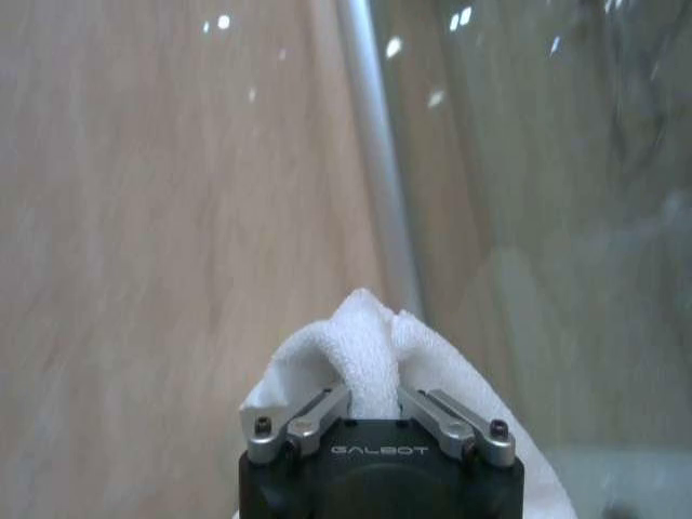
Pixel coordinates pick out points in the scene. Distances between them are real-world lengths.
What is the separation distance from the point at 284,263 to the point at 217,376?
0.304 feet

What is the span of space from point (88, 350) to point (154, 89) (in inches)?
5.04

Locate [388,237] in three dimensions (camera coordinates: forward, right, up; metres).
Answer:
(0.425, 0.047, 0.024)

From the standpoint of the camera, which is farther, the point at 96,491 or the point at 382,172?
the point at 382,172

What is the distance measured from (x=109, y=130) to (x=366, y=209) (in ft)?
0.90

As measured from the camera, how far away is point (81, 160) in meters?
0.19

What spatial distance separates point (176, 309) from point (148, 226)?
41 millimetres

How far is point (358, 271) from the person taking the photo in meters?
0.39

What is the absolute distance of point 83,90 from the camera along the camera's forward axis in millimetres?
193

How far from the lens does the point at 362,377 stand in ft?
0.61

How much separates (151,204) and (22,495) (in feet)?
0.40

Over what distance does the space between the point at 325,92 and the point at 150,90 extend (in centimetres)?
20.6

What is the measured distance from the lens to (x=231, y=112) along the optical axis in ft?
0.91

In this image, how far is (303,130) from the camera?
34.9cm

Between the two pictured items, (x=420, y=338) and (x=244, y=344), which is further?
(x=244, y=344)

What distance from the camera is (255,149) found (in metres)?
0.29

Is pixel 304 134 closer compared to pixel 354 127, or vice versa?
pixel 304 134

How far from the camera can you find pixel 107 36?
0.684ft

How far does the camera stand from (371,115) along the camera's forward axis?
43.6 centimetres

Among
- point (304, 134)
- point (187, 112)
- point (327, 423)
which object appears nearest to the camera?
point (327, 423)

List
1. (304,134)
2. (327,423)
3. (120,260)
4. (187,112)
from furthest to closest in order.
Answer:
(304,134), (187,112), (120,260), (327,423)

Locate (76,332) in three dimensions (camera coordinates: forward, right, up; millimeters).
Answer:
(174, -135, -25)

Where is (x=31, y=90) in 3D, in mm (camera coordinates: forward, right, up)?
(175, -157, 65)
